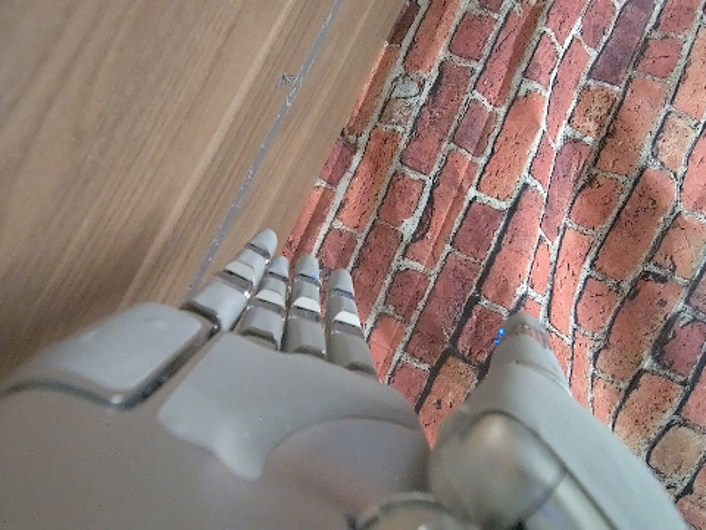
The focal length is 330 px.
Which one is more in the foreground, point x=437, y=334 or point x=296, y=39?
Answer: point x=296, y=39
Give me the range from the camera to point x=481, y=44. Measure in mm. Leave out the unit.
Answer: 593
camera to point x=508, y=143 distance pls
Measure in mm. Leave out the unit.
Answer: 567
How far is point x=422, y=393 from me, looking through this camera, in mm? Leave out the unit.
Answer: 589
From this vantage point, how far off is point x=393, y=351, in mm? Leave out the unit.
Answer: 591
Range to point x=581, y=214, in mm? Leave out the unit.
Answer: 615
